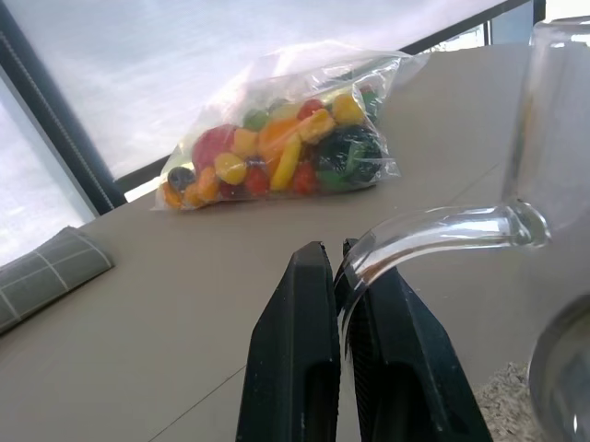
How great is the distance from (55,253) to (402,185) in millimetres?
327

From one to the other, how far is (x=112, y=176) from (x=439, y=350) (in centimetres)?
70.2

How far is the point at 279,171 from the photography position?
1.073 ft

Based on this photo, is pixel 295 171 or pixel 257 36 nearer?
pixel 295 171

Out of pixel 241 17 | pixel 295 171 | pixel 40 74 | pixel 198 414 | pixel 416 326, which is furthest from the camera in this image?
pixel 241 17

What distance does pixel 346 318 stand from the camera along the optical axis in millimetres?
77

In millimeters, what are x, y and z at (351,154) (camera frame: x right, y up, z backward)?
(45, 57, -294)

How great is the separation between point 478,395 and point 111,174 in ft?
2.227

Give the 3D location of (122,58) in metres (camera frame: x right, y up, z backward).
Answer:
(-0.296, 0.285, -0.616)

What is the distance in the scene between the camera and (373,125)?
0.322m

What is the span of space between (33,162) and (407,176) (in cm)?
61.8

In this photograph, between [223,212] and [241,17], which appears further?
[241,17]

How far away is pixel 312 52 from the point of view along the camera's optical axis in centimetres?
52.9

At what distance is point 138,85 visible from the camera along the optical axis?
641 mm

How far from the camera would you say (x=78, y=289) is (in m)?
0.329

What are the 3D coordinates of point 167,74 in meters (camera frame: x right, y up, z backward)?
(-0.233, 0.275, -0.659)

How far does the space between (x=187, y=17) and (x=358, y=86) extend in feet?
1.487

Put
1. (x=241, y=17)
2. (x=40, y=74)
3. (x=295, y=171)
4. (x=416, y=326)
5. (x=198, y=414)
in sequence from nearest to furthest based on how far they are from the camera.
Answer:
(x=416, y=326) < (x=198, y=414) < (x=295, y=171) < (x=40, y=74) < (x=241, y=17)

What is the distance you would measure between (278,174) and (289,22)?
0.570m

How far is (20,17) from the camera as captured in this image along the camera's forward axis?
1.761 feet

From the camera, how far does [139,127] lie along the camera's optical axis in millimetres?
661

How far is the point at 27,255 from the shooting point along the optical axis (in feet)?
1.169

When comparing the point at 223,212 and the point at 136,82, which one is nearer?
the point at 223,212
